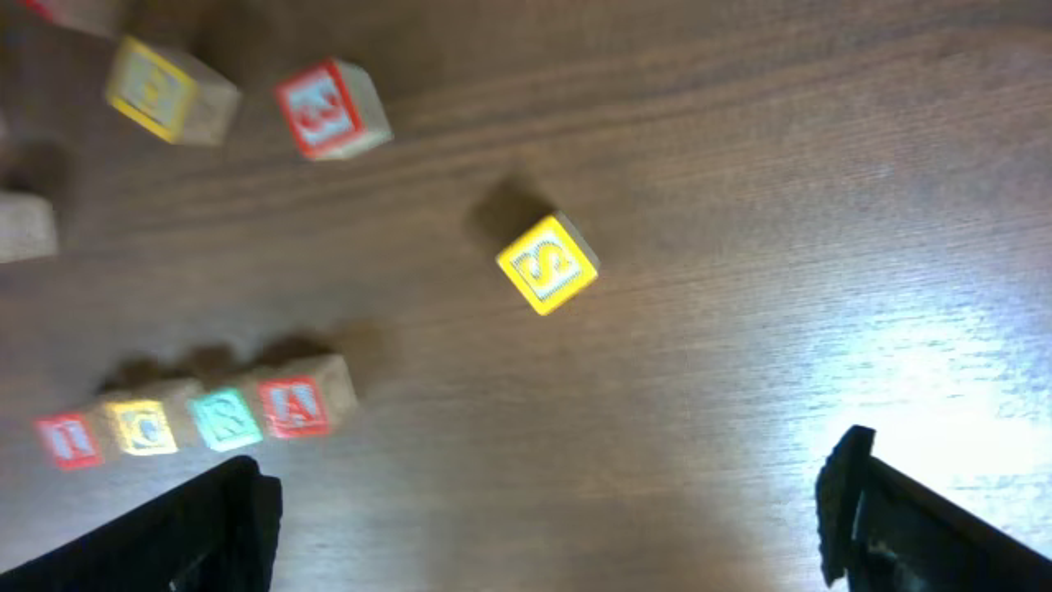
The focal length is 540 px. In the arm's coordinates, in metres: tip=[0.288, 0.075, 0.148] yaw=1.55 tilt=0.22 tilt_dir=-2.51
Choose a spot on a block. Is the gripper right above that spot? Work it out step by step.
Block: at (549, 263)
Where the gripper would land: (565, 299)
Offset right in the picture: about -0.006 m
Offset up in the picture: about 0.014 m
Picture right, in the arm's axes = (cos(yaw), sin(yaw)) = (cos(1.55), sin(1.55)) = (0.021, 1.000)
Picture up, in the arm's axes = (-sin(yaw), cos(yaw)) = (-1.000, 0.021)
Move = offset right * picture right + offset up * picture up = -0.006 * (0.021, 1.000) + 0.014 * (-1.000, 0.021) = (-0.014, -0.006) m
Target = tip + move = (0.288, 0.075) + (-0.014, -0.006) = (0.274, 0.069) m
Distance to move = sqrt((-0.014)^2 + (-0.006)^2) = 0.015 m
Lined up (within 0.02 m)? 0.015 < 0.02, so yes
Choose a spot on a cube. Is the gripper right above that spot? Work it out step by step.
Cube: at (173, 96)
Where the gripper would land: (565, 299)
Offset right in the picture: about -0.168 m
Offset up in the picture: about 0.081 m
Picture right, in the arm's axes = (cos(yaw), sin(yaw)) = (cos(1.55), sin(1.55)) = (0.021, 1.000)
Picture up, in the arm's axes = (-sin(yaw), cos(yaw)) = (-1.000, 0.021)
Move = offset right * picture right + offset up * picture up = -0.168 * (0.021, 1.000) + 0.081 * (-1.000, 0.021) = (-0.085, -0.166) m
Target = tip + move = (0.288, 0.075) + (-0.085, -0.166) = (0.203, -0.091) m
Distance to move = sqrt((-0.085)^2 + (-0.166)^2) = 0.186 m
Lined up (within 0.02 m)? 0.186 >= 0.02, so no
